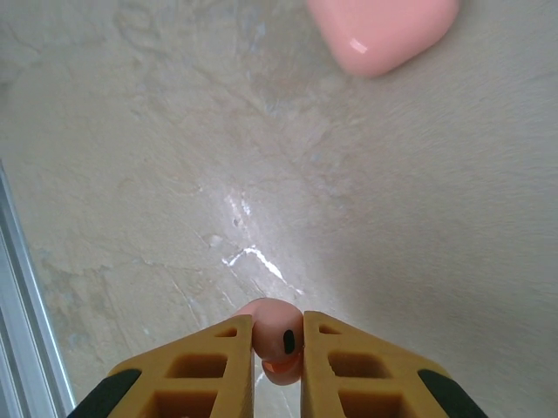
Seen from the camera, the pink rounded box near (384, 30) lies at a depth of 11.6 cm.
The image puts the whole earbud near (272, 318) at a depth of 8.6 cm.
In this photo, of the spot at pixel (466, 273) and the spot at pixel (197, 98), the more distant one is the spot at pixel (197, 98).
